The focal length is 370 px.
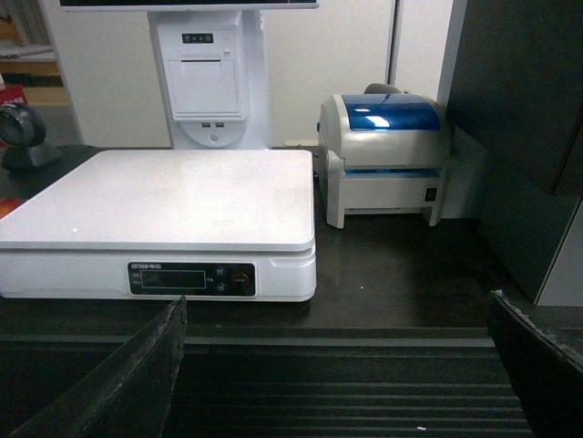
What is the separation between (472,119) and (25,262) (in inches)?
20.78

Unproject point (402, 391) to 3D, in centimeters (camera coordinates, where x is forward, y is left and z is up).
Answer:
(43.1, -12.2, -19.0)

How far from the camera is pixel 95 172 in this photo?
542 mm

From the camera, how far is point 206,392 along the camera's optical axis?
0.433 meters

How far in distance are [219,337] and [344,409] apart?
0.587 ft

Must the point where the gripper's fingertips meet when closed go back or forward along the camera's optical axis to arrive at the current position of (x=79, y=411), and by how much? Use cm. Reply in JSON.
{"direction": "back", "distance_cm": 3.5}

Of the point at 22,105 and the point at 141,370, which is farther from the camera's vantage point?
the point at 22,105

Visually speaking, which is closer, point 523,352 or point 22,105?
point 523,352

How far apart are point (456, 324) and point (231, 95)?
47.6 centimetres

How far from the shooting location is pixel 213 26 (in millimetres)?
559

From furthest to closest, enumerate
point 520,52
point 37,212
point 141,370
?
point 37,212 > point 520,52 > point 141,370

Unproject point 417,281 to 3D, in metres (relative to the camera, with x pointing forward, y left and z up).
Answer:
(0.462, -0.150, -0.067)

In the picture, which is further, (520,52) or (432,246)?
(432,246)

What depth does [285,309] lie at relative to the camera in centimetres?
41.6

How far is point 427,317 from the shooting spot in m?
0.408

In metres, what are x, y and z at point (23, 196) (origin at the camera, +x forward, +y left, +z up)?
(0.681, 0.506, 0.059)

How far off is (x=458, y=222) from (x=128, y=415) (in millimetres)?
591

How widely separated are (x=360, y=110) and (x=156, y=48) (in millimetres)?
351

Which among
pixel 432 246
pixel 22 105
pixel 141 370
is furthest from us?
pixel 22 105

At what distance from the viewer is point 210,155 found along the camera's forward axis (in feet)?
1.950

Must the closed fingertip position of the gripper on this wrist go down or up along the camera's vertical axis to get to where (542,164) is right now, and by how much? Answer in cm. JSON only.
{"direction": "up", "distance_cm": 7.5}

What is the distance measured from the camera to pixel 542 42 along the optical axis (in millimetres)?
303

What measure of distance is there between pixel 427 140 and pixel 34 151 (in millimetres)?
788

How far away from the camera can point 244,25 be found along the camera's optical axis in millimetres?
582

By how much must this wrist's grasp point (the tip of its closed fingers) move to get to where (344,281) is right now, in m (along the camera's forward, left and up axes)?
(0.360, -0.050, -0.044)

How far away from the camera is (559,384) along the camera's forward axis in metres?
0.075

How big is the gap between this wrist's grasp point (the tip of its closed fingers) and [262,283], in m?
0.290
